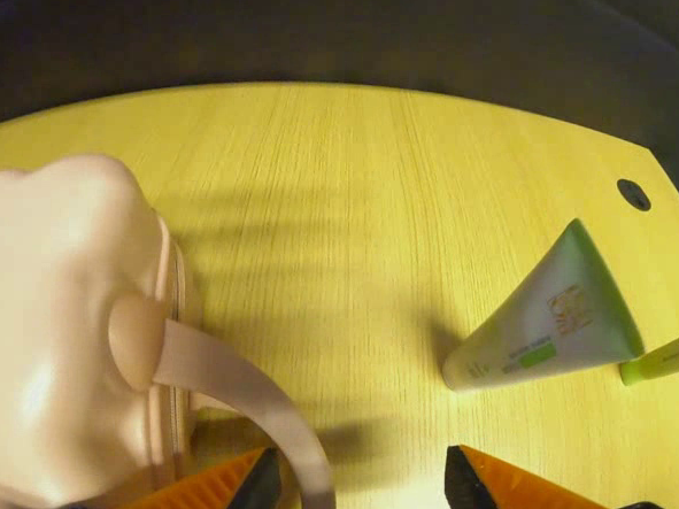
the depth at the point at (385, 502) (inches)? 6.6 inches
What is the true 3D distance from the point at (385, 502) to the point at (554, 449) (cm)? 12.4 centimeters
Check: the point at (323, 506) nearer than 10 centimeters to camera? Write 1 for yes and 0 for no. 0
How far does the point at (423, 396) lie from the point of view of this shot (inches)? 8.1 inches
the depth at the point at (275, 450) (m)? 0.132 meters
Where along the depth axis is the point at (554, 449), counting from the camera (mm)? 185 millimeters
